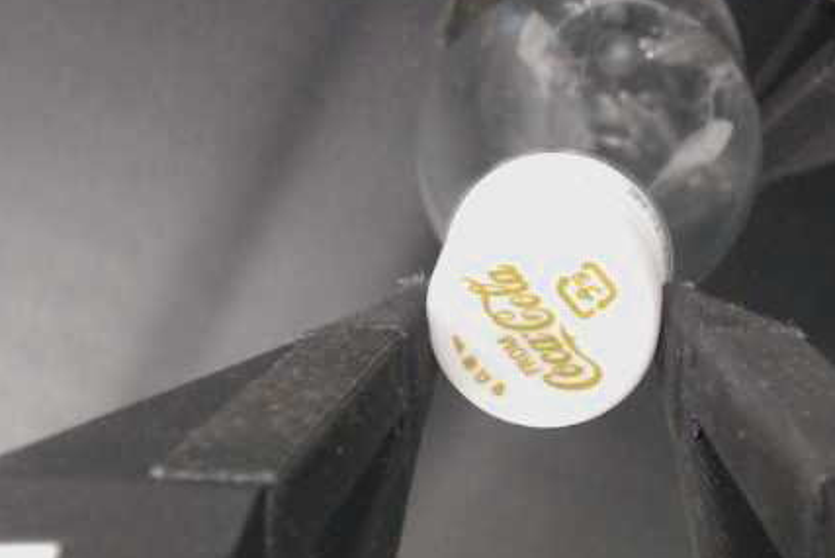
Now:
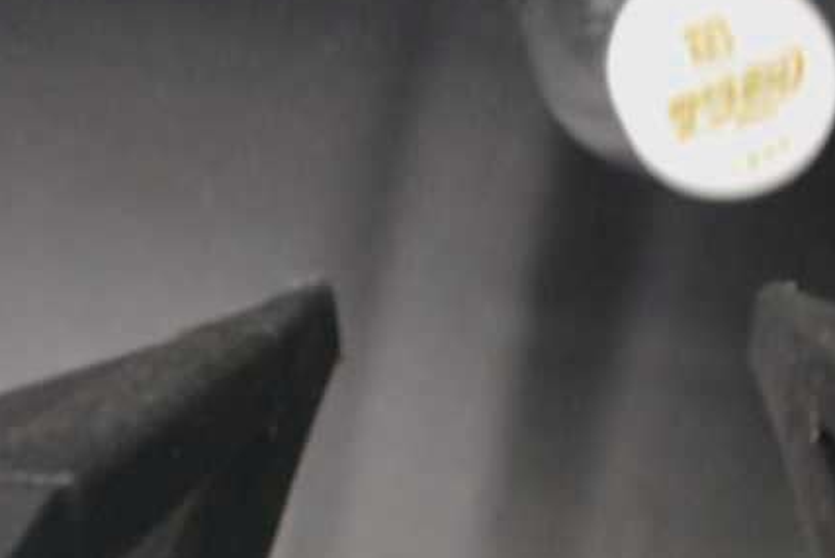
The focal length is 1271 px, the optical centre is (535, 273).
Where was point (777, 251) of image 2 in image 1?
hidden
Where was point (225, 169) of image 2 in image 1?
[112, 124]
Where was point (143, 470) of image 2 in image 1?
on the gripper
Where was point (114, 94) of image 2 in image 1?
[14, 15]
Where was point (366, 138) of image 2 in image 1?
[265, 134]
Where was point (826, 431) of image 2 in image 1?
on the gripper
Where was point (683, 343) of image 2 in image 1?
hidden
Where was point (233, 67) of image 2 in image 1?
[145, 24]
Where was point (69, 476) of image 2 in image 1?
on the gripper
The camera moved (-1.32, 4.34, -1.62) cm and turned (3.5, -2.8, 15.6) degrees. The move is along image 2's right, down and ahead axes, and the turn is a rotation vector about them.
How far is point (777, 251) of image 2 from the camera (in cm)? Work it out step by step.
Same point in image 1: hidden, so can't triangulate
Depth by eye ≈ 38.7 cm
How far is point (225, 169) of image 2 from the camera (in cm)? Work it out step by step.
Same point in image 1: (112, 124)
Lens distortion: small
Corrected for the turn = (112, 124) rotated by (-3.5, 2.8, -15.6) degrees = (167, 312)
Shift in y = 312 − 169 = 143 px
Pixels from centre = 312 − 273 = 39 px
Depth = (focal length × move down − pixels from centre × move ahead) ÷ shift = (1271 × 4.34 − 39 × (-1.62)) ÷ 143 = (5516.14 − (-63.18)) ÷ 143 = 5579.32 ÷ 143 = 39.0 cm
